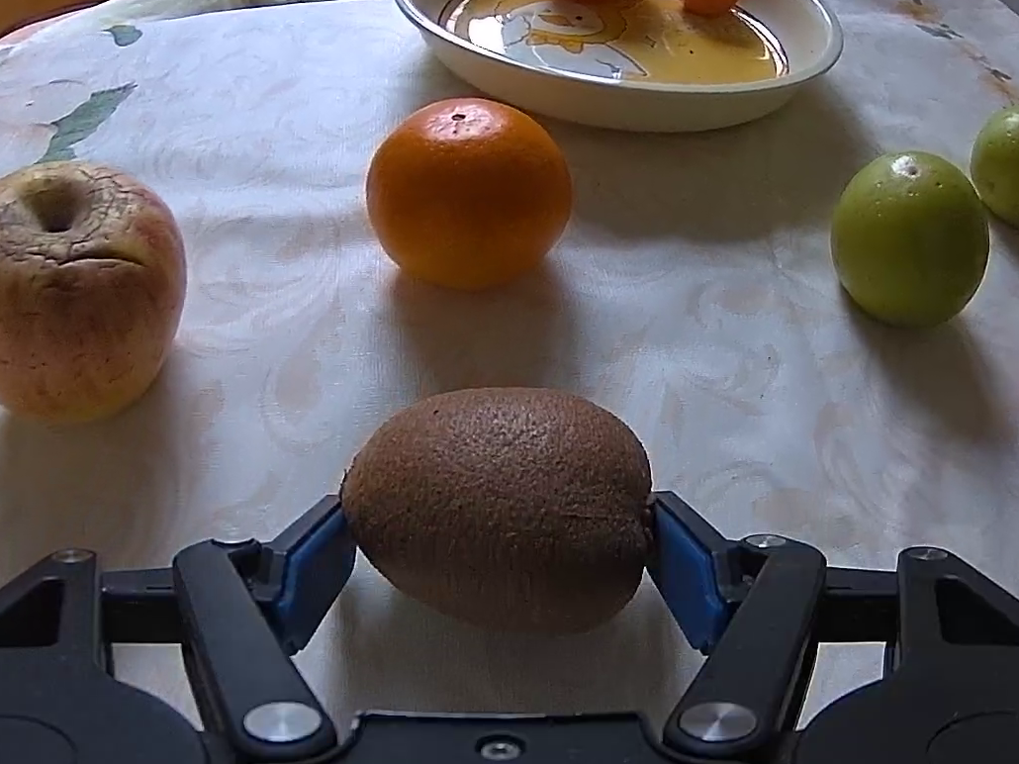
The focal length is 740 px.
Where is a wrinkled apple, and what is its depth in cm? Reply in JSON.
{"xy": [61, 290], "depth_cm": 14.2}
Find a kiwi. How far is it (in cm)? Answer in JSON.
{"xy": [499, 508], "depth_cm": 11.9}
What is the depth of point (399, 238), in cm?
19.3
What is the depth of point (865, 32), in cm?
35.1
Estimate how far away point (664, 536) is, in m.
0.121
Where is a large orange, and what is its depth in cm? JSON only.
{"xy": [469, 191], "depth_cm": 18.7}
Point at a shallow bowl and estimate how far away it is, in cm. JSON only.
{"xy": [601, 102], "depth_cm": 23.8}
